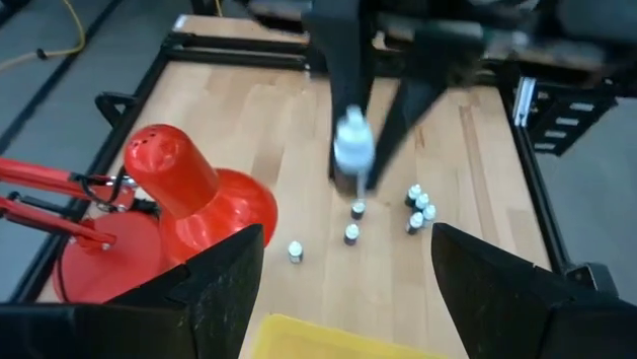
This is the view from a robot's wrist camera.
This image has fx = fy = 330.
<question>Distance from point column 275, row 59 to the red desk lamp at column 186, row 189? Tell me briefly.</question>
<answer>Roughly 518 mm in a straight line.</answer>
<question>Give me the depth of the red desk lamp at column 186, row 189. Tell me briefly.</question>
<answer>That's 269 mm.</answer>
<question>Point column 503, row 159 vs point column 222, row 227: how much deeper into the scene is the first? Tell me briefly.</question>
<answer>Around 291 mm deeper.</answer>
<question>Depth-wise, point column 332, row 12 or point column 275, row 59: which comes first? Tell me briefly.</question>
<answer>It's point column 332, row 12.</answer>
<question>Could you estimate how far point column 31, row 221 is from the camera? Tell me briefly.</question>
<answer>It's 360 mm away.</answer>
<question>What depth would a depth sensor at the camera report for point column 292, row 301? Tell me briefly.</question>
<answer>441 mm, roughly.</answer>
